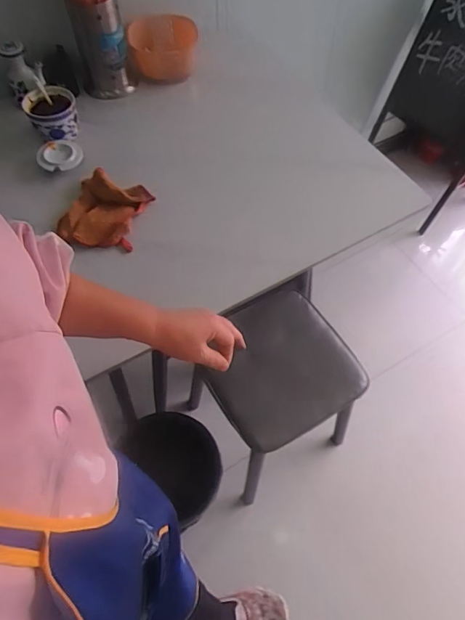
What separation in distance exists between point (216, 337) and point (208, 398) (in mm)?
834

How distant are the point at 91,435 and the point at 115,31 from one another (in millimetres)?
874

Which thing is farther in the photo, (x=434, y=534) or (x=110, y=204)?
(x=434, y=534)

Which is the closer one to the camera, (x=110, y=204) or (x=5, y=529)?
(x=5, y=529)

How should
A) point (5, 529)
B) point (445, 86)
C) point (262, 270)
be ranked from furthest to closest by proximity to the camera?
1. point (445, 86)
2. point (262, 270)
3. point (5, 529)

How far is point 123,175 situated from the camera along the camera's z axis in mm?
979

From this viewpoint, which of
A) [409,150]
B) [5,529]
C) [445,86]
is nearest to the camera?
[5,529]

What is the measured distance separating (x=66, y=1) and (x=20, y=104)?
0.692 feet

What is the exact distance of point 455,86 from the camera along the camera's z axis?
1.378 metres

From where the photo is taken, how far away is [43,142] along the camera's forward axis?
874mm

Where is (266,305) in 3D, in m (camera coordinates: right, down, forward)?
(0.079, -0.011, 1.049)

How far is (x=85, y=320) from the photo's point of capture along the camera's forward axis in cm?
49.3

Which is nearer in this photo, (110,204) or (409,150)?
(110,204)

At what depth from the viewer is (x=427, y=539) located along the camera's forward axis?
1542mm

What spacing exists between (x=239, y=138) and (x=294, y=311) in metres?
0.395

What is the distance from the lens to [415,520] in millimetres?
1572

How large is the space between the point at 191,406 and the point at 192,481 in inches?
12.51

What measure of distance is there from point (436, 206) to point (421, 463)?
94.7 cm

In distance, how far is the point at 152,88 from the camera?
1005 millimetres

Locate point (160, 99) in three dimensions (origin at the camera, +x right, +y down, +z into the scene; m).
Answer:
(-0.158, -0.460, 0.988)

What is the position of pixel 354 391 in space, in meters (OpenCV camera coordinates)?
(0.261, 0.175, 0.968)

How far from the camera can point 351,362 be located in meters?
1.001

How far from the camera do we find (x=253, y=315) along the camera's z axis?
41.00 inches
